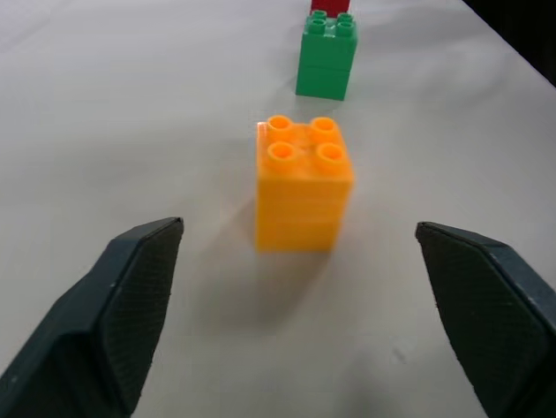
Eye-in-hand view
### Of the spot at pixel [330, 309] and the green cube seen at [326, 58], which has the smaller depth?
Out of the spot at pixel [330, 309] and the green cube seen at [326, 58], closest to the camera is the spot at pixel [330, 309].

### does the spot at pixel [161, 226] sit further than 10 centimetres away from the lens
No.

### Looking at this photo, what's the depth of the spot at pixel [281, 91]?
The distance from the camera to the spot at pixel [281, 91] is 23 centimetres.

